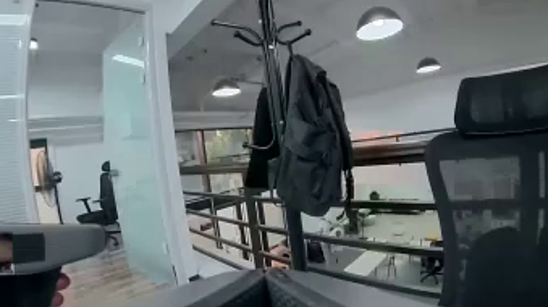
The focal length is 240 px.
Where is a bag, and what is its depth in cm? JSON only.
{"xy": [314, 164], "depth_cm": 55.2}
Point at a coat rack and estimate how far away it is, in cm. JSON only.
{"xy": [267, 37], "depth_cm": 73.1}
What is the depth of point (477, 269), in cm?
44.9
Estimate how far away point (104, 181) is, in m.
3.23
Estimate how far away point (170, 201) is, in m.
1.79
